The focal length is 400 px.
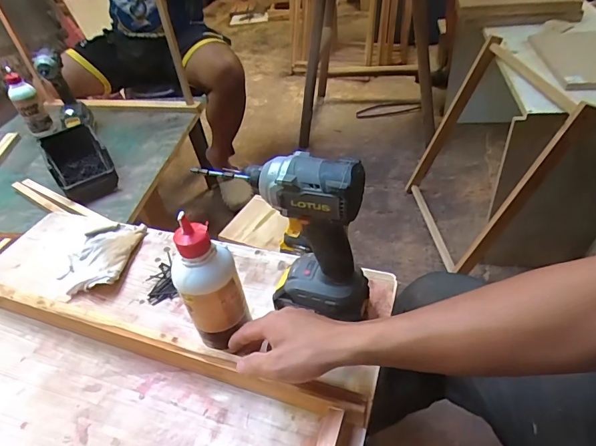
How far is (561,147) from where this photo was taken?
987 mm

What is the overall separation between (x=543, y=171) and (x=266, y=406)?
3.106 ft

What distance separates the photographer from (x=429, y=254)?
1.401 meters

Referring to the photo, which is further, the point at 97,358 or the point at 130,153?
the point at 130,153

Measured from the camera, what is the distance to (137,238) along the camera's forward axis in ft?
2.264

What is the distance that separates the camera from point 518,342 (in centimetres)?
33.0

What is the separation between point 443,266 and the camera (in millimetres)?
1365

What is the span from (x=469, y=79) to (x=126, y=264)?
136.6cm

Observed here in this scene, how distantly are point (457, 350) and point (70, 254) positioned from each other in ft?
2.059

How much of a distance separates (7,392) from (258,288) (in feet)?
1.124

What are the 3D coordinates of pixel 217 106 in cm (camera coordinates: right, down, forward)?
(-30.8, -44.6, 153.6)

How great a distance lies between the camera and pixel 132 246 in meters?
0.673

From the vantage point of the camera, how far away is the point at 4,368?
0.544 metres

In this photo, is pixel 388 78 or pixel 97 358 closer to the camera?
pixel 97 358

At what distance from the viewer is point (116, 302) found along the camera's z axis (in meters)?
0.607

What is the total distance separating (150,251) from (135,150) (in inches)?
22.72

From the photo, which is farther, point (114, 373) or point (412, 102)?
point (412, 102)

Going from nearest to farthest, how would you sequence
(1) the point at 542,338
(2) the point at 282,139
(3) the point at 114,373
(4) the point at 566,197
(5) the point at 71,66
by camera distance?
(1) the point at 542,338 → (3) the point at 114,373 → (4) the point at 566,197 → (5) the point at 71,66 → (2) the point at 282,139

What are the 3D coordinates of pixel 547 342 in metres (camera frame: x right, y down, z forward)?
(0.200, 0.096, 0.322)

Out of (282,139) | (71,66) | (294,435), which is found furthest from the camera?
(282,139)

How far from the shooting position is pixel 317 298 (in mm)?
481

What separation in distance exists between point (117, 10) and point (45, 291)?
49.19 inches

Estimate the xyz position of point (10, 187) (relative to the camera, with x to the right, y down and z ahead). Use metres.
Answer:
(-0.774, -0.094, 1.080)
